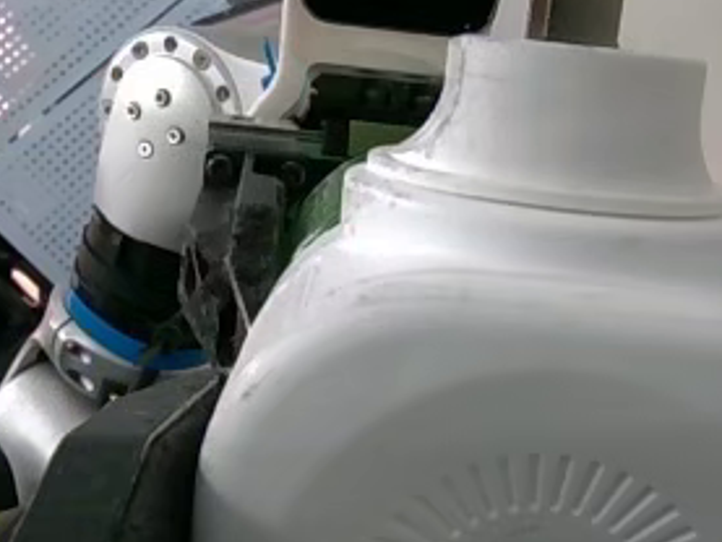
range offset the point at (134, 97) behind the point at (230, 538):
26.3 cm
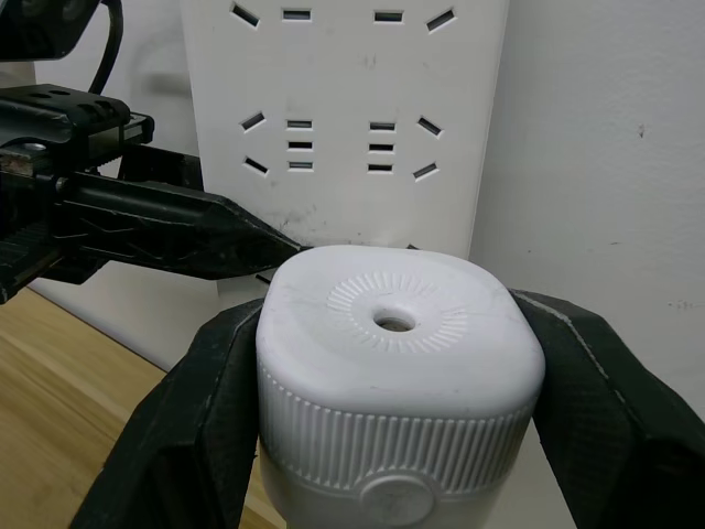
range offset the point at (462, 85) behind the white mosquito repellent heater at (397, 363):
3.4 cm
